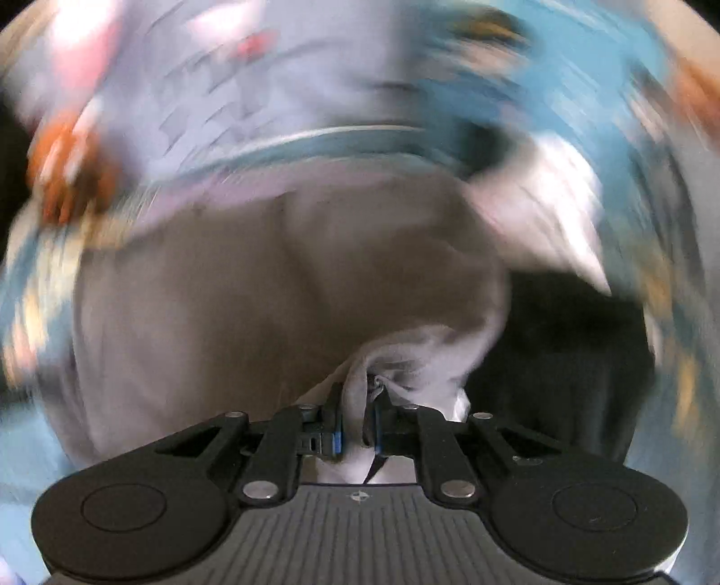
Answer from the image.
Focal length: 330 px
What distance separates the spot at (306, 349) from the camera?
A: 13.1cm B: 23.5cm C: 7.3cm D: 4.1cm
B: 23.5cm
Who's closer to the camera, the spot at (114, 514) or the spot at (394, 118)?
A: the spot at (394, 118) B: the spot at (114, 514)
B: the spot at (114, 514)
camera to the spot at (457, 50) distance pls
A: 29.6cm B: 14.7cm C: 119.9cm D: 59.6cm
A: 29.6cm
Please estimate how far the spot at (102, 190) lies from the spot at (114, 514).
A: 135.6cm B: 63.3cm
B: 63.3cm
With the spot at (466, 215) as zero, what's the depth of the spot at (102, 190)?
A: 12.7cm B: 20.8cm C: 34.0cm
B: 20.8cm
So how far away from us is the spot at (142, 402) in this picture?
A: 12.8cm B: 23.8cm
B: 23.8cm
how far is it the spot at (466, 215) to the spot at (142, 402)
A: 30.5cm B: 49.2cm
A: 30.5cm
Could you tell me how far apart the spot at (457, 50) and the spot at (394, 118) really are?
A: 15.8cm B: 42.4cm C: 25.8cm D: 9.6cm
A: 15.8cm
